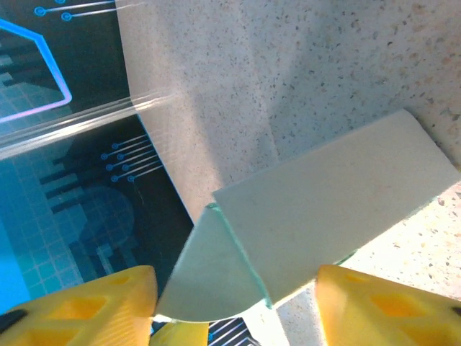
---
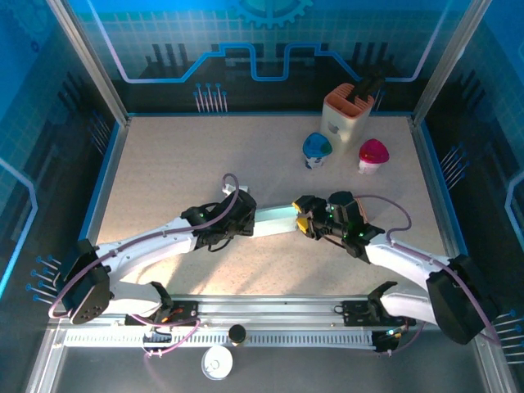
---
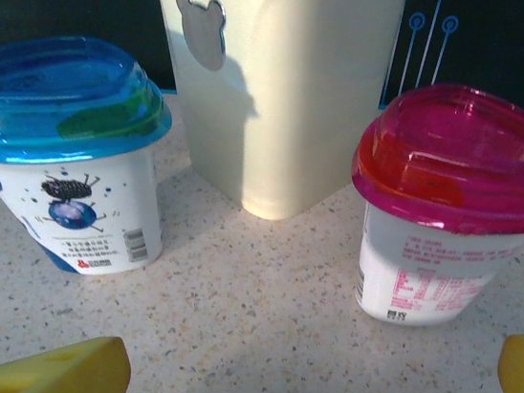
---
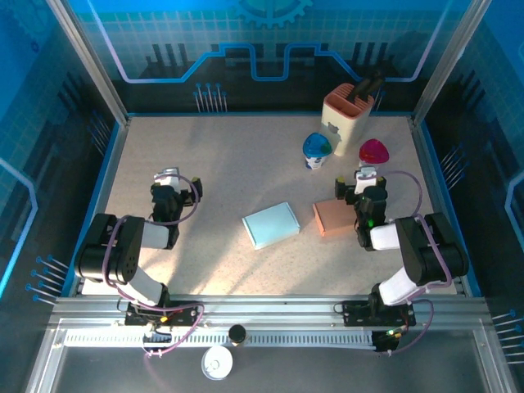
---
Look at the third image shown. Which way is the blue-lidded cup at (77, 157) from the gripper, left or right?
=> I'd say left.
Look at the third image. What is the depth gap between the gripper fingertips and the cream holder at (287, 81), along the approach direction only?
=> Around 149 mm forward.
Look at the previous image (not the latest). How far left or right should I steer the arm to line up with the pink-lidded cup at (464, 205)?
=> 58 mm right, approximately.
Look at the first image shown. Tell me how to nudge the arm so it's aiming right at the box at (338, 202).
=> Correction is 39 mm right and 15 mm up.
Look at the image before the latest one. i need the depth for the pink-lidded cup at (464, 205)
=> The pink-lidded cup at (464, 205) sits about 143 mm away.
